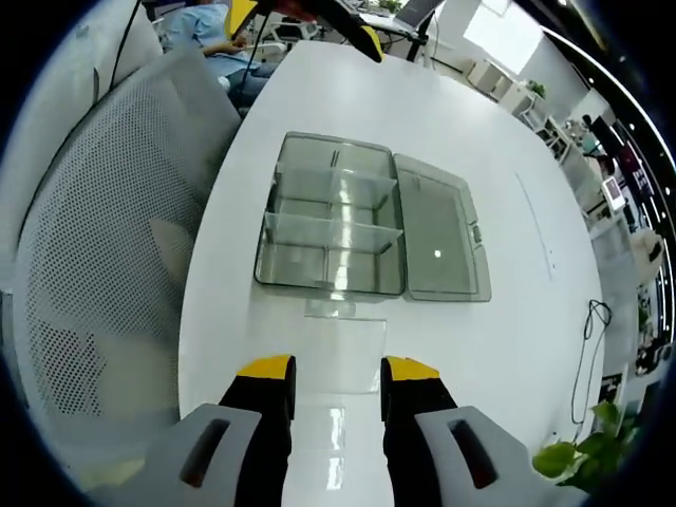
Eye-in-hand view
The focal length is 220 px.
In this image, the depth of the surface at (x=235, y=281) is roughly 7.4in.
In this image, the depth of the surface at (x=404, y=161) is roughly 9.1in.
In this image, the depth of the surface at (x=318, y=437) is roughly 6.0in.
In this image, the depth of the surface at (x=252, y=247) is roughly 7.9in.
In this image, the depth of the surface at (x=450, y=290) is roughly 7.9in.
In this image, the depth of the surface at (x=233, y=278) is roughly 7.4in.
